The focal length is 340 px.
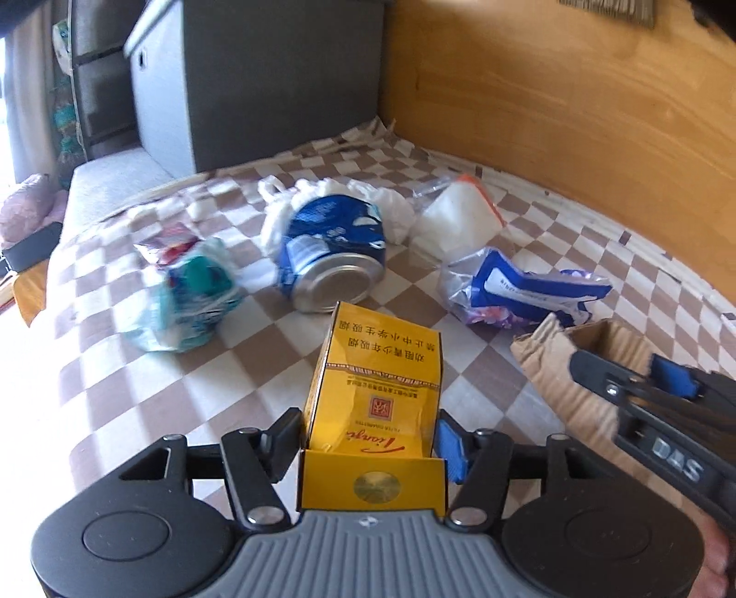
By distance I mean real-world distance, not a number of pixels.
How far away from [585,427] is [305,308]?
0.197 m

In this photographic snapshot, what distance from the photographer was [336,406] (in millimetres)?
130

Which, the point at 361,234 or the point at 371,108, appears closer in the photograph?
the point at 361,234

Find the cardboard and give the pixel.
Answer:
(562,369)

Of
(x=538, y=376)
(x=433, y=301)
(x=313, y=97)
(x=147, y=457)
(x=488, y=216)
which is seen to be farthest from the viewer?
(x=313, y=97)

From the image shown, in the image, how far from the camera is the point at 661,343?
0.248 m

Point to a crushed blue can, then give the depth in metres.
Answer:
[331,249], 0.220 metres

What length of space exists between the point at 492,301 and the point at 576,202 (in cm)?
32.1

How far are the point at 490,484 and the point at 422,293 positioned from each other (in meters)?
0.217

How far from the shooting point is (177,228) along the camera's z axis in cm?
31.1

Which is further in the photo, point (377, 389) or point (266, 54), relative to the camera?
point (266, 54)

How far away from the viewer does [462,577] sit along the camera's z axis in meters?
0.044

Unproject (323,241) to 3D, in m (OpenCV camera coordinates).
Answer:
(-0.030, -0.065, 0.228)

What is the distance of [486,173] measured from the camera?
0.463m

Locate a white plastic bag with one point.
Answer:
[368, 193]

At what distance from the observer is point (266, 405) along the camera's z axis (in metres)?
0.194

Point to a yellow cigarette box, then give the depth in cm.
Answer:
(373, 391), 13.6 cm

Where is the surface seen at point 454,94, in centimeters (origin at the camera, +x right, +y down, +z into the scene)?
(13.8, -38.5, 43.7)

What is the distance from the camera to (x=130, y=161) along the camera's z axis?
0.625 meters

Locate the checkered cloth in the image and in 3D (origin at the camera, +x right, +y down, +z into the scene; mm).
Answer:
(230, 391), at (-84, 34, 198)

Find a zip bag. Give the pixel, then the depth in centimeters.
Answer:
(460, 216), 31.3 centimeters

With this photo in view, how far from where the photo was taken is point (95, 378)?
7.45 inches

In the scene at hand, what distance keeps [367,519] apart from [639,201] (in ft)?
1.592
